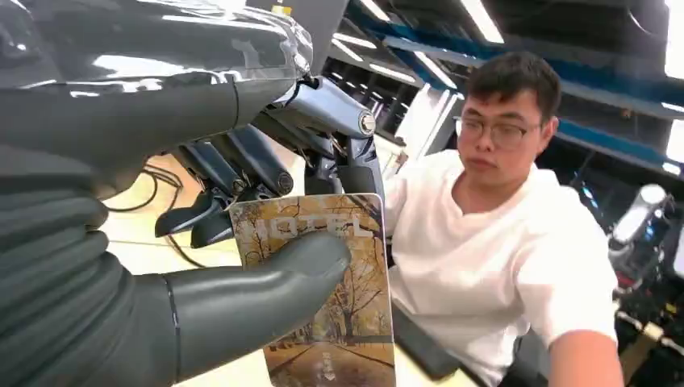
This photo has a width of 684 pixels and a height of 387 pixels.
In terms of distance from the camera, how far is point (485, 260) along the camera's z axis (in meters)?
0.581

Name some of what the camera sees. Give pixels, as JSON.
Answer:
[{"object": "flat rectangular card", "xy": [331, 299]}]

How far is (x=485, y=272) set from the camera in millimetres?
575

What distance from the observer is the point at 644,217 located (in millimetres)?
1473
